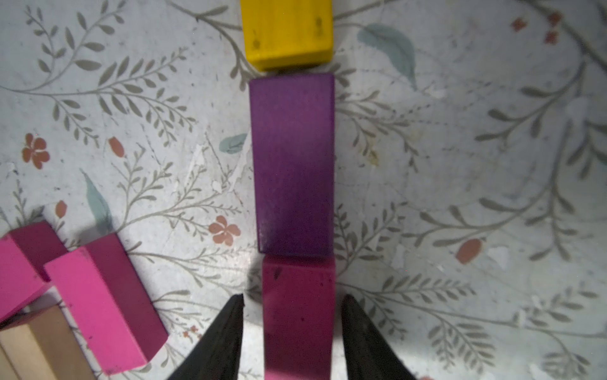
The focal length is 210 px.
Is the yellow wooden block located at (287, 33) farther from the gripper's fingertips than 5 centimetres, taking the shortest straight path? Yes.
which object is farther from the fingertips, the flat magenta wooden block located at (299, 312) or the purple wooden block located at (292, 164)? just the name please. purple wooden block
